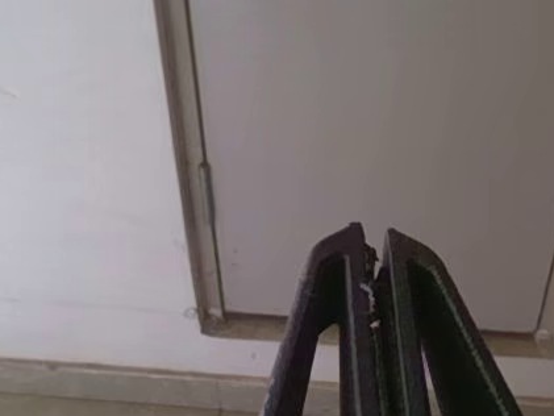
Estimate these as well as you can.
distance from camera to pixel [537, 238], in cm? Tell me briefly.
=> From the viewpoint of this photo, pixel [537, 238] is 122.0 cm away.
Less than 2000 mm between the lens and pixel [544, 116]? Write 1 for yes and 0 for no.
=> 1
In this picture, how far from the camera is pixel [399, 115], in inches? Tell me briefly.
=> The estimated depth of pixel [399, 115] from the camera is 44.3 in.
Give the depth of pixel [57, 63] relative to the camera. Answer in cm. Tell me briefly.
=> The z-distance from the camera to pixel [57, 63] is 110.9 cm.
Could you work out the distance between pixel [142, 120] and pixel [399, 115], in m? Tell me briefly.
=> The straight-line distance between pixel [142, 120] and pixel [399, 115] is 0.335 m.
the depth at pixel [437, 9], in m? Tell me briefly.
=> Along the camera's viewing axis, pixel [437, 9] is 1.030 m out.
